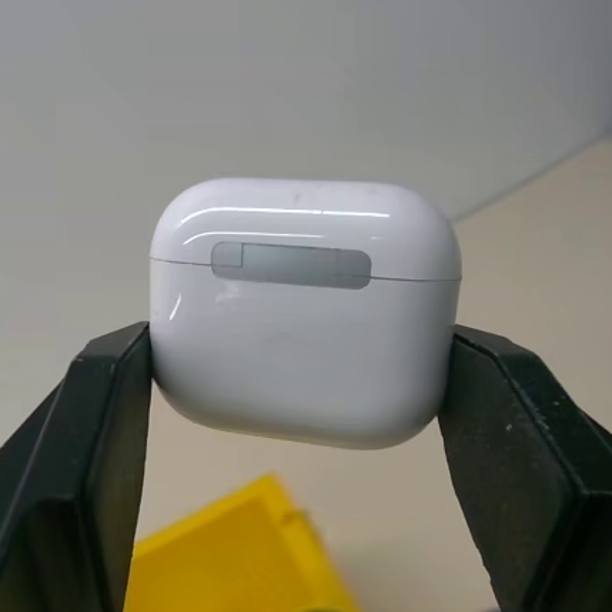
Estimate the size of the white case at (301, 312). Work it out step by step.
Actual size ≈ 4.8 cm
Opposite edges: (152, 307), (454, 318)
Size in the image = sqrt((454 - 152)^2 + (318 - 307)^2) = 302 px
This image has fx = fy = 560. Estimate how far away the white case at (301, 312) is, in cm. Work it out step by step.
Depth = focal length * actual size / size in the image = 560 * 4.8 / 302 = 8.9 cm
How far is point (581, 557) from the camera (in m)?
0.063
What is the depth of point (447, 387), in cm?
9.1
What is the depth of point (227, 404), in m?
0.092
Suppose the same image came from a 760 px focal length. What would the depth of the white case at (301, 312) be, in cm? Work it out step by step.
Depth = focal length * actual size / size in the image = 760 * 4.8 / 302 = 12.1 cm
